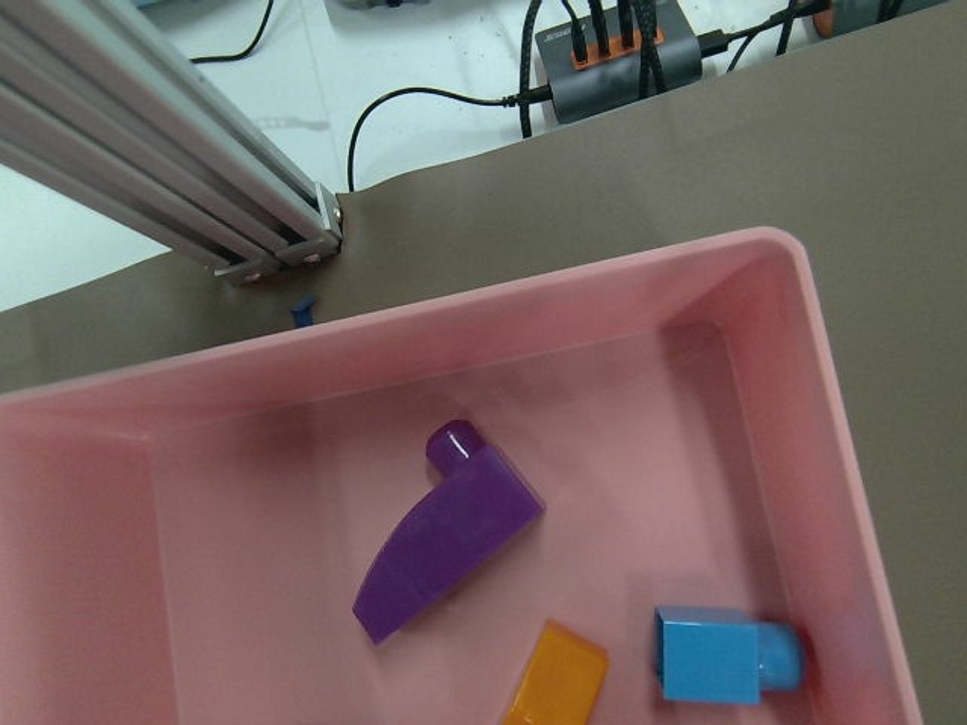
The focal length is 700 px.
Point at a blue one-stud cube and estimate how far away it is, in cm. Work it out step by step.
Location: (716, 656)
Endpoints: (656, 652), (800, 659)
Apparent size = sqrt((800 - 656)^2 + (659 - 652)^2) = 144 px
Real size: about 5.9 cm
Depth = focal length * real size / apparent size = 700 * 5.9 / 144 = 28.7 cm
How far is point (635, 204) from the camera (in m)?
0.351
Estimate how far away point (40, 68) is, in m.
0.193
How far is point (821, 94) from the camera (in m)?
0.345
